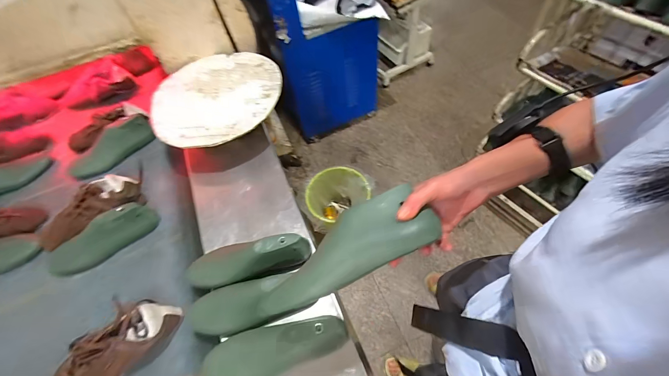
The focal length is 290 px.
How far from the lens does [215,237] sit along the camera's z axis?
676 mm

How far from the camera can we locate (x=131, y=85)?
3.324ft

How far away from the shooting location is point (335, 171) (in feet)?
4.07

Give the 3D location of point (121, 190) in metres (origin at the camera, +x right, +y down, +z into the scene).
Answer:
(-0.557, 0.007, 0.758)

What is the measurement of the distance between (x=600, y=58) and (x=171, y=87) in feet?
4.45

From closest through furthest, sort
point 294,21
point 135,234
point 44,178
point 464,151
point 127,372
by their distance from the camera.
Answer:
point 127,372 < point 135,234 < point 44,178 < point 294,21 < point 464,151

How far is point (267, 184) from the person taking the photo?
768 millimetres

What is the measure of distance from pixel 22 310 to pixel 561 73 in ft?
5.20

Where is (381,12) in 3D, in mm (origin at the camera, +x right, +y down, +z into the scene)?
(188, -708, 1164)

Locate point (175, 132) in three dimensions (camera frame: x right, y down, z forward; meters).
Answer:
(-0.410, -0.143, 0.749)

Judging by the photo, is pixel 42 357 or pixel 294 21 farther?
pixel 294 21

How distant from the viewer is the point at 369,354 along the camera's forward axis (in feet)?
3.69

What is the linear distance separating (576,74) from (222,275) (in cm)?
117.1

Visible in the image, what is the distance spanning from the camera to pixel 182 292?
0.67 meters

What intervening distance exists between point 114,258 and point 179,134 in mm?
341

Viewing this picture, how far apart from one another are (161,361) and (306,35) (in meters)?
1.16

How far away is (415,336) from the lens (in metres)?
1.16

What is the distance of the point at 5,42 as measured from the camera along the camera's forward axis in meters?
0.69

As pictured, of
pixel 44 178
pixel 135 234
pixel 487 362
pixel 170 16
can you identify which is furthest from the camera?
pixel 44 178

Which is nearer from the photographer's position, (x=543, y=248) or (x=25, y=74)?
(x=543, y=248)

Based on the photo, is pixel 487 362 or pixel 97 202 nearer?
pixel 487 362

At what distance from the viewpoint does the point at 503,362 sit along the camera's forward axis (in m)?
0.29

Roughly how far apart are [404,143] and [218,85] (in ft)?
3.50
